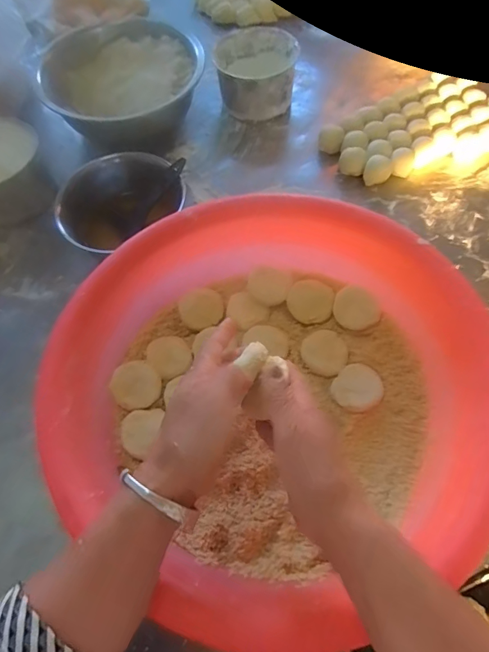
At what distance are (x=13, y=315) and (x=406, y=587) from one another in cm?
57.8

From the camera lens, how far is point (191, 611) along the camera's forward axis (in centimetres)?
31.9

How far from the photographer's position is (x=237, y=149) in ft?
2.437

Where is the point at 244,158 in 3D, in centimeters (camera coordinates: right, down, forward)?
(0.0, -29.5, 73.4)

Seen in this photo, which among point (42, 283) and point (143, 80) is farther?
point (143, 80)

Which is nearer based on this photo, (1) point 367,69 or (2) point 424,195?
(2) point 424,195

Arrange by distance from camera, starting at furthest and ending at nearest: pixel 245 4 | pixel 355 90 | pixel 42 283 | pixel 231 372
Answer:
pixel 245 4, pixel 355 90, pixel 42 283, pixel 231 372

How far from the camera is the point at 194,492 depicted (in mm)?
315

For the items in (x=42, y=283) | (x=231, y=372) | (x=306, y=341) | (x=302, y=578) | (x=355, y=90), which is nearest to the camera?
(x=231, y=372)

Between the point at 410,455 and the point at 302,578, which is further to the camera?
the point at 410,455

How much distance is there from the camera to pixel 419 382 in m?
0.482

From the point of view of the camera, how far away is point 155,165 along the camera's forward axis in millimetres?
594

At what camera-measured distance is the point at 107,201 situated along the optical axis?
0.592 meters

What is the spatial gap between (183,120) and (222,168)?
11.7 cm

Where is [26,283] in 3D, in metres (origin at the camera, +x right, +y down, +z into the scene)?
(-0.328, -0.064, 0.626)

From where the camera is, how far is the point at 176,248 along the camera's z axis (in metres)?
0.508

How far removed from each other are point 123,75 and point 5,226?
349 millimetres

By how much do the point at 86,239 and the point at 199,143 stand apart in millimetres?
292

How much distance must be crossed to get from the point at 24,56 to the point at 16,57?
0.045ft

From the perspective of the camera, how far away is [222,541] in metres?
0.424

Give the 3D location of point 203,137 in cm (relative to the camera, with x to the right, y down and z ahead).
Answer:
(-7.3, -34.0, 75.1)

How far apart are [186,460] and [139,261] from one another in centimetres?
26.1

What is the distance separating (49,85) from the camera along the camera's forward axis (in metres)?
0.734
